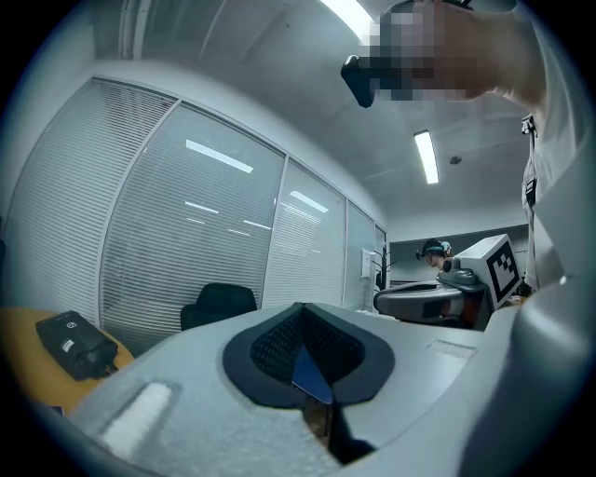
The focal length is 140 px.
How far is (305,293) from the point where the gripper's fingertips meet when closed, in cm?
123.0

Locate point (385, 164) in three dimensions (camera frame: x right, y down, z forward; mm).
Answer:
(1588, -1344, 2197)

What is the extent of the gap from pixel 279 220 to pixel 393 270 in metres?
3.180

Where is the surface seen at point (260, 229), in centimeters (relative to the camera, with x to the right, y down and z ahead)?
(-29.7, -5.6, 104.8)

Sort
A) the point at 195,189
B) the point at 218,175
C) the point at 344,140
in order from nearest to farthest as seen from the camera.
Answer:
the point at 195,189 → the point at 218,175 → the point at 344,140

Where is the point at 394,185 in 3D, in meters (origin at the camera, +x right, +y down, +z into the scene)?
(2.024, -1.089, 2.564)

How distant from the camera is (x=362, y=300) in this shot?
1.942m

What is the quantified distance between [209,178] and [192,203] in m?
0.218

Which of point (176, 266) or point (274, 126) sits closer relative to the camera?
point (176, 266)

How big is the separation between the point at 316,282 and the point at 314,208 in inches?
30.11

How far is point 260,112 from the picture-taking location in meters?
1.118

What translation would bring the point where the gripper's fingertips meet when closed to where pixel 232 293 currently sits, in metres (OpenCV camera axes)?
(-0.408, 0.283, 0.652)

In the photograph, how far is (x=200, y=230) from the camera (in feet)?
2.548

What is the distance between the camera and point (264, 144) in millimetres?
1149

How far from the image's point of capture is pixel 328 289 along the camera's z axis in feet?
4.759

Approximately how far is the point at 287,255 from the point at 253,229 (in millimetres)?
353

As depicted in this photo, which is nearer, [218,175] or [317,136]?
[218,175]

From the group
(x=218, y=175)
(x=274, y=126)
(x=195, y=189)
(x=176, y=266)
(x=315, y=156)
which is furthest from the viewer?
(x=315, y=156)

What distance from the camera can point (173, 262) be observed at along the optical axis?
0.651 metres

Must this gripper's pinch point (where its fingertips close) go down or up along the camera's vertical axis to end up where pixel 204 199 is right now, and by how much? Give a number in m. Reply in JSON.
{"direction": "up", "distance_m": 0.297}

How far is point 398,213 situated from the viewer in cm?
299.1

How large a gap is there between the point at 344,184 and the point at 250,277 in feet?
5.732

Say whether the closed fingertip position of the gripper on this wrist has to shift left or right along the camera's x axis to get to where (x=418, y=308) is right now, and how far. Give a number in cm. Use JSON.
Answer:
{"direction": "right", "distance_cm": 11.6}

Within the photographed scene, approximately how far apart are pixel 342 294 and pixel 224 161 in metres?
1.812

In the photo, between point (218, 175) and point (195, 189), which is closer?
point (195, 189)

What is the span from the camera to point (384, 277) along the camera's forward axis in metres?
1.940

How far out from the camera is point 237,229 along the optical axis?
0.934 m
